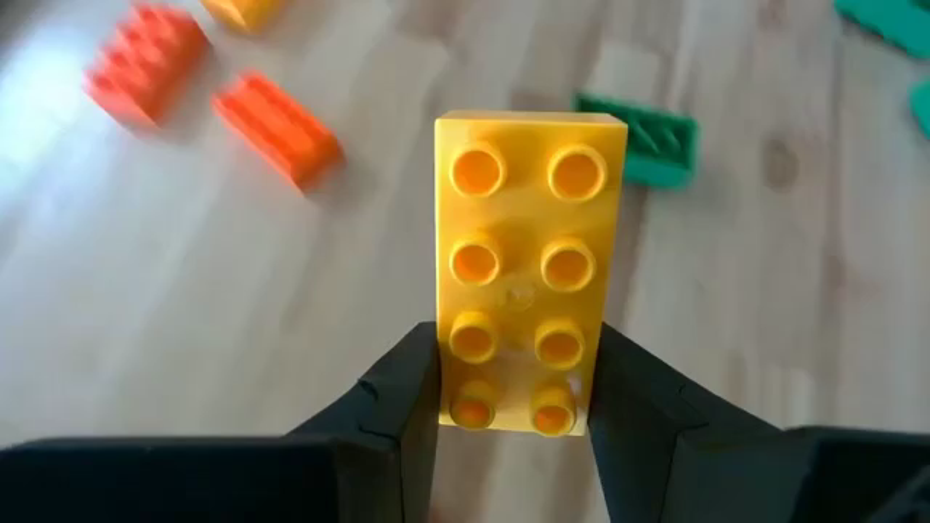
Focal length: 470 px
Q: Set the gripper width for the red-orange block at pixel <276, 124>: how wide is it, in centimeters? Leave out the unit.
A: 3.1
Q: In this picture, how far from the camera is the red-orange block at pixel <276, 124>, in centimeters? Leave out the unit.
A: 23.8
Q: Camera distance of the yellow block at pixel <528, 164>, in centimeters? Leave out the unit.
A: 7.9
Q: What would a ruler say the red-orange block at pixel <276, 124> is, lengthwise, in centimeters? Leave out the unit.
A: 6.5
